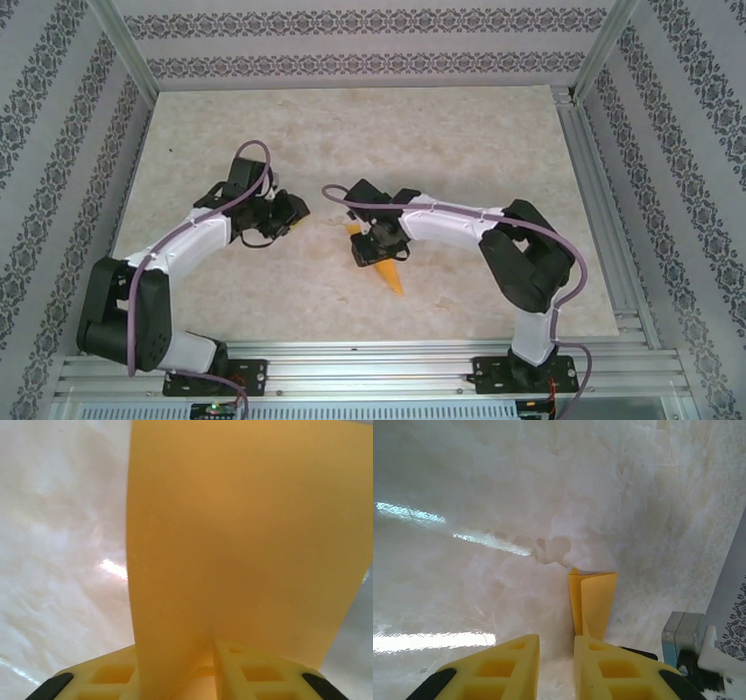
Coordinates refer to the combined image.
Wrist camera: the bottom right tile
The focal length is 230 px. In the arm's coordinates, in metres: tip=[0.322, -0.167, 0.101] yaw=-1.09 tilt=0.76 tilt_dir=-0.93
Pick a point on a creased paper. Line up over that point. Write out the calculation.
Creased paper: pixel (593, 601)
Going straight down, the gripper lands at: (468, 579)
Error right in the picture: about 0.127 m
Error up in the picture: about -0.061 m
Picture right, in the arm's axes = (cos(yaw), sin(yaw)) = (cos(-1.09), sin(-1.09)) = (0.462, -0.887)
Picture up, in the arm's axes = (-sin(yaw), cos(yaw)) = (0.887, 0.462)
Move = error right * picture right + error up * picture up = 0.127 * (0.462, -0.887) + (-0.061) * (0.887, 0.462) = (0.005, -0.141) m
Goal = tip + move = (0.322, -0.167) + (0.005, -0.141) = (0.327, -0.308) m
Length of the move = sqrt(0.005^2 + (-0.141)^2) = 0.141 m
Lined up already (within 0.02 m)? 0.141 >= 0.02, so no
